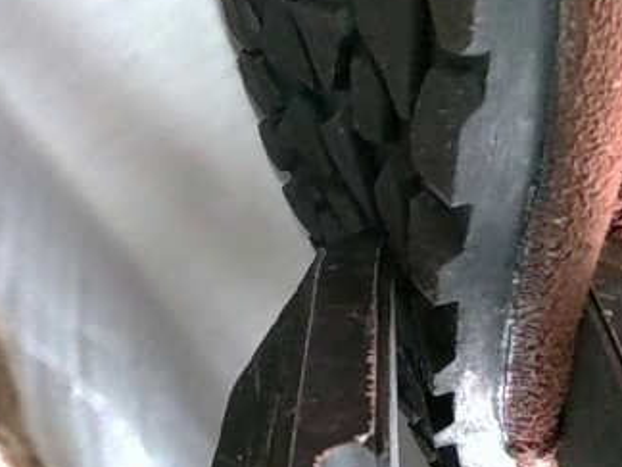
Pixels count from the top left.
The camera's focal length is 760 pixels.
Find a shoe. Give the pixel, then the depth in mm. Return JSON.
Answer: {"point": [440, 58], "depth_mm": 69}
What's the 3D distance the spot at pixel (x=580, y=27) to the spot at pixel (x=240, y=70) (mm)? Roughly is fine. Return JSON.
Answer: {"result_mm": 75}
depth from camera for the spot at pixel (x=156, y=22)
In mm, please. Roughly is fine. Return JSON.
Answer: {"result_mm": 125}
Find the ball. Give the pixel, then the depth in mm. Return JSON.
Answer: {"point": null, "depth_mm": null}
